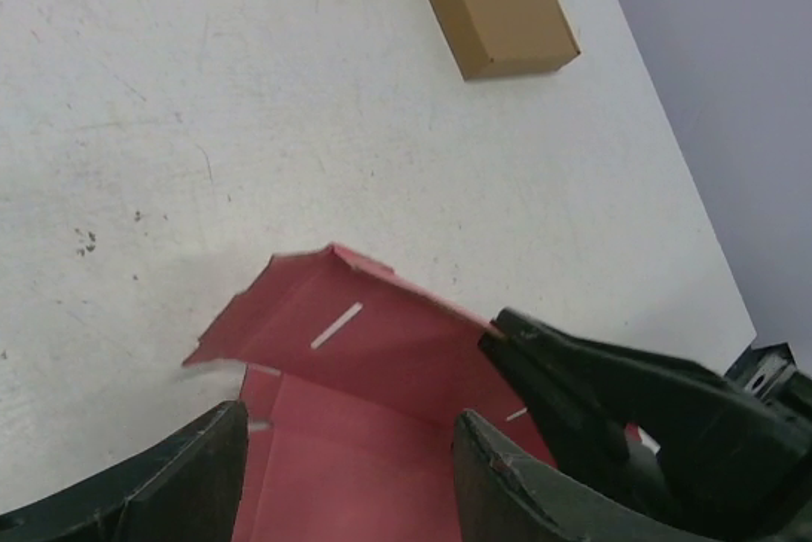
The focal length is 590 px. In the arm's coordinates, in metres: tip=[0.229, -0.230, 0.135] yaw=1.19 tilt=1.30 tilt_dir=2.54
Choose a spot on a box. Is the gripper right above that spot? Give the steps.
Box: pixel (504, 32)
Spot straight below the gripper: (183, 469)
Offset right in the image ≈ 0.185 m
Offset up in the image ≈ 0.325 m
Image right, in the arm's axes = (cos(yaw), sin(yaw)) = (cos(1.19), sin(1.19)) = (0.372, 0.928)
Image up, in the arm's axes = (-sin(yaw), cos(yaw)) = (-0.928, 0.372)
Move = offset right * image right + offset up * image up = 0.185 * (0.372, 0.928) + 0.325 * (-0.928, 0.372) = (-0.233, 0.293) m
Target = tip + move = (0.229, -0.230) + (-0.233, 0.293) = (-0.004, 0.063) m
Length of the move = sqrt((-0.233)^2 + 0.293^2) = 0.374 m
Lined up (within 0.02 m)? 0.374 >= 0.02, so no
